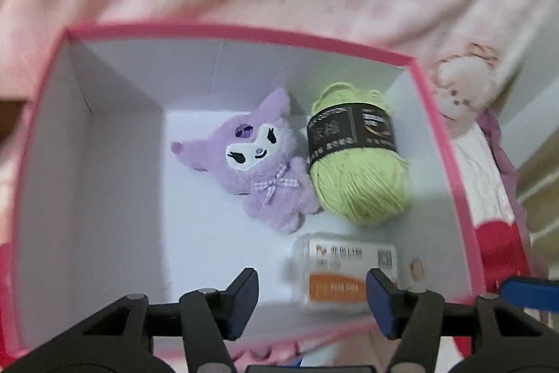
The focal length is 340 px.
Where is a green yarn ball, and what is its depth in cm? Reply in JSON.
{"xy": [359, 166], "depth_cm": 25.0}
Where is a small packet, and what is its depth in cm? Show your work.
Pixel: (343, 274)
Endpoints: (346, 237), (346, 304)
Apparent size = 304 − 237 = 67 px
True size ≈ 5.3 cm
Depth = focal length × true size ÷ apparent size = 340 × 5.3 ÷ 67 = 26.9 cm
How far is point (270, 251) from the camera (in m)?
0.27
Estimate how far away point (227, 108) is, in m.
0.29
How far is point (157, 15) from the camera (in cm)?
19.7
